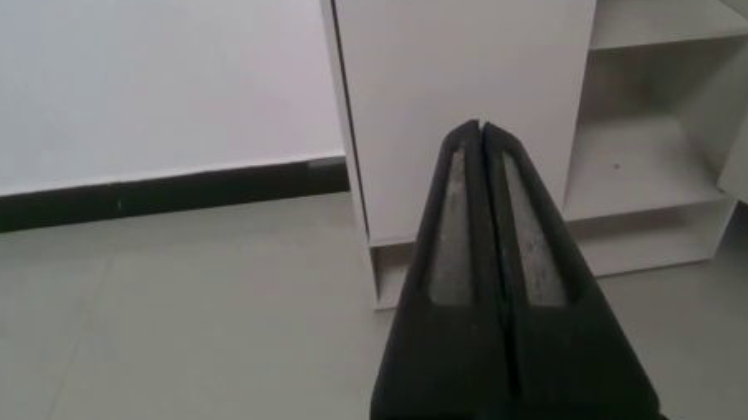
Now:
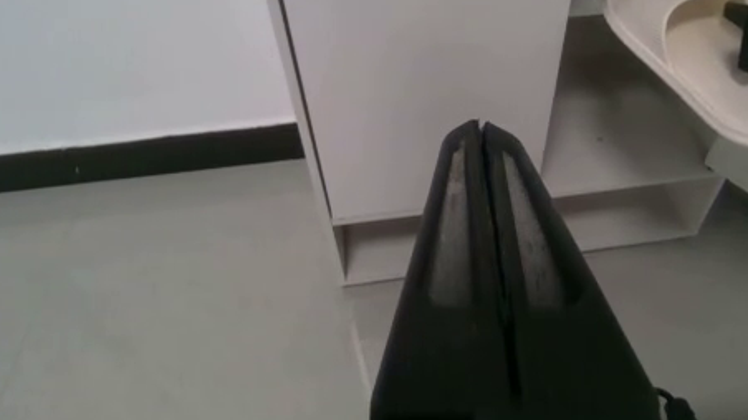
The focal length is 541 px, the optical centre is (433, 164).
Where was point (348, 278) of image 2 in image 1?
[381, 302]
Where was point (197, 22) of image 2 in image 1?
[243, 64]
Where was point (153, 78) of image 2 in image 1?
[198, 116]
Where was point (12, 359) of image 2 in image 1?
[61, 382]
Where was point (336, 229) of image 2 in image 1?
[372, 251]
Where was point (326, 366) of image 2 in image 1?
[363, 385]
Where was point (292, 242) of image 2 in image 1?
[326, 269]
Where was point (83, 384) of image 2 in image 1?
[129, 405]
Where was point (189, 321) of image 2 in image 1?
[230, 344]
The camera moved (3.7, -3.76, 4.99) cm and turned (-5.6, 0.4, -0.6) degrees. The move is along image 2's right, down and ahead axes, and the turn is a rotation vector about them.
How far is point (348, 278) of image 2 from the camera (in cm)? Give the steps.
Same point in image 1: (381, 302)
Lens distortion: small
Without the rotation = (381, 302) rotated by (5.6, -0.4, 0.6) degrees = (377, 246)
Shift in y = 246 - 278 = -32 px
Pixels from centre = 246 - 164 = 82 px
Depth = (focal length * move down - pixels from centre * move ahead) / shift = (541 * (-3.76) - 82 * 4.99) / (-32) = (-2034.16 - 409.18) / (-32) = -2443.34 / (-32) = 76.4 cm
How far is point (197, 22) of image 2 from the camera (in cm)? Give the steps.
Same point in image 1: (243, 64)
Lens distortion: small
Without the rotation = (243, 64) rotated by (5.6, -0.4, 0.6) degrees = (236, 6)
Shift in x = 236 - 197 = 39 px
Pixels from centre = 236 - 433 = -197 px
Depth = (focal length * move right - pixels from centre * move ahead) / shift = (541 * 3.7 - (-197) * 4.99) / 39 = (2001.7 - (-983.03)) / 39 = 2984.73 / 39 = 76.5 cm
